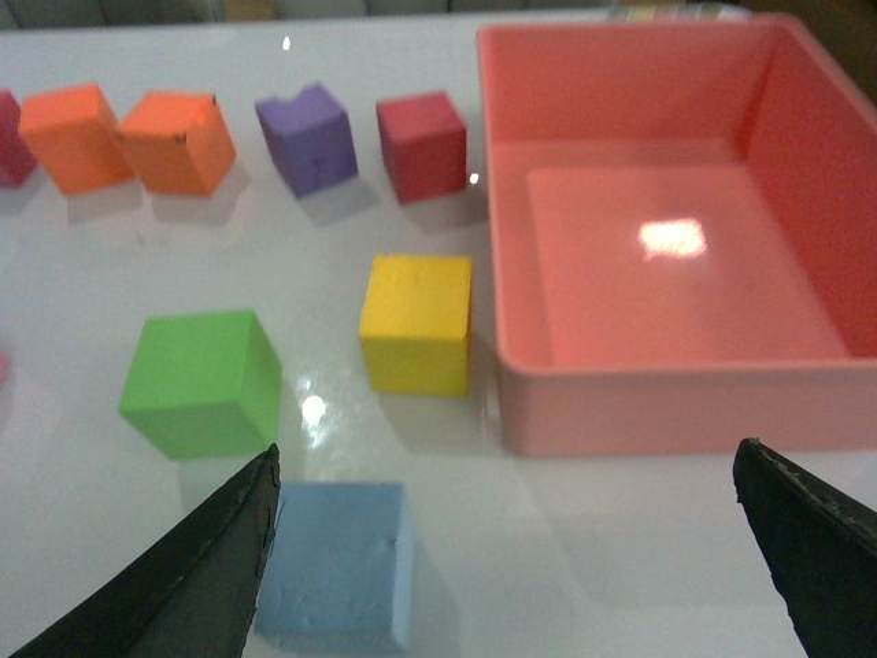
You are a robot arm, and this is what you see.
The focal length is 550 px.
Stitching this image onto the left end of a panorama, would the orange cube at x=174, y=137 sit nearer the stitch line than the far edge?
No.
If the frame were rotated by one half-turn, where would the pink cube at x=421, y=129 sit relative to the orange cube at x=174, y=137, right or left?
Left.
